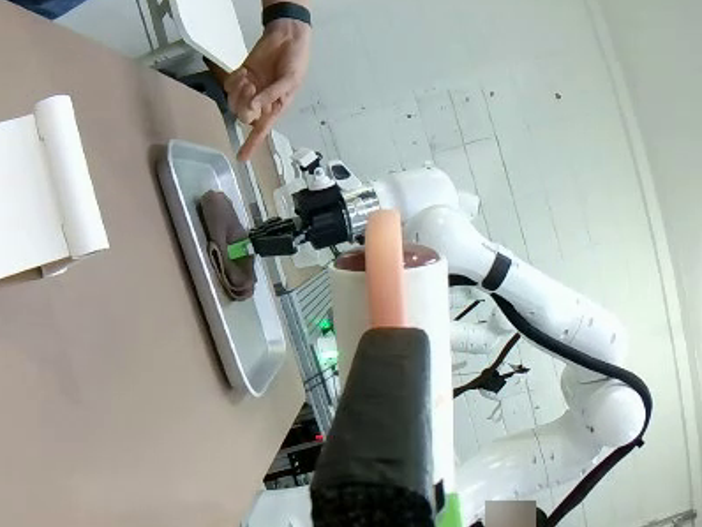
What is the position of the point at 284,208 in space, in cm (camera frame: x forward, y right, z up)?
(233.2, -24.0, 20.1)

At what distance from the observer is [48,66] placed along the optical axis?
56.3cm

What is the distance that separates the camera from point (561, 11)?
358.5cm

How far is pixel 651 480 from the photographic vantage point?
3862mm

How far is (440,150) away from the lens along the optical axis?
12.438ft

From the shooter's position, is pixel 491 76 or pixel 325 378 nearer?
pixel 325 378

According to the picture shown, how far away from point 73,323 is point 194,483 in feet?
0.76

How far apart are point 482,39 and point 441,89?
0.40 meters

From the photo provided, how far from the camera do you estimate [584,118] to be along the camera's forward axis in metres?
3.68

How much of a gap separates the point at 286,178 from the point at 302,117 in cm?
134.5

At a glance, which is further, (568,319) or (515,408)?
(515,408)

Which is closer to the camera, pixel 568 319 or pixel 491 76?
pixel 568 319

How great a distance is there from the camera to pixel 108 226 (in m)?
0.61

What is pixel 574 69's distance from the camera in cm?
364.2

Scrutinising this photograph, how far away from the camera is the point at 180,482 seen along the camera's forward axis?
1.947 feet

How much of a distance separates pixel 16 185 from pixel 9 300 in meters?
0.09

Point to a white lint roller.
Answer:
(392, 284)

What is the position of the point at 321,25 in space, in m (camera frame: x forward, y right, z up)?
(3.715, -0.169, 1.446)
